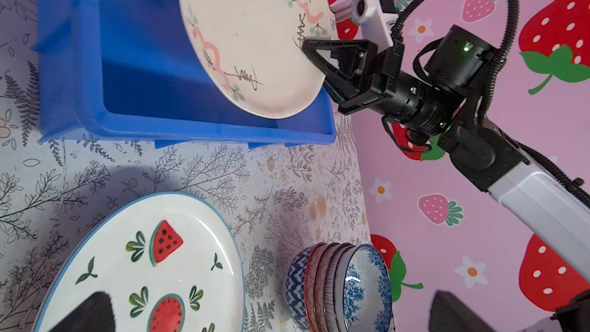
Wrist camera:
Question: From the middle of the image, which direction, right or left, should a sideways sweep go so that it reaches the border having never met the cream plate at x=159, y=255?
Answer: right

Question: To tow the cream plate at x=159, y=255 toward the nearer side edge of the picture, do you pull it right?
Answer: no

